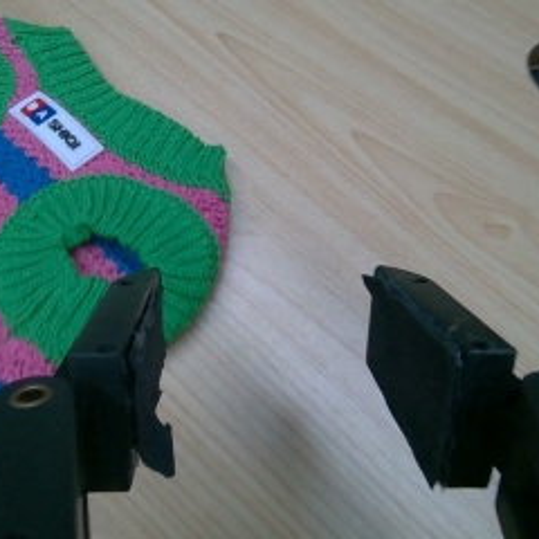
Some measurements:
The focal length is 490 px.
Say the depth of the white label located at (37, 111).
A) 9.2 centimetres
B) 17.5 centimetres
B
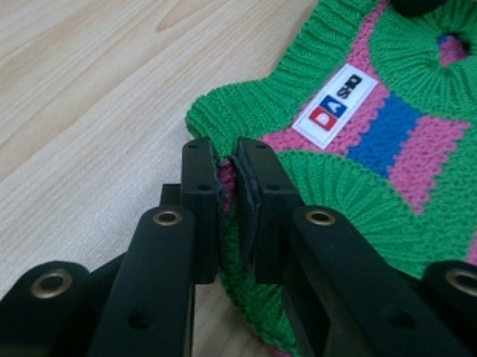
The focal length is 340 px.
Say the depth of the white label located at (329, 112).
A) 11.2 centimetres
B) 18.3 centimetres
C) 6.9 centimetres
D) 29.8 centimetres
A
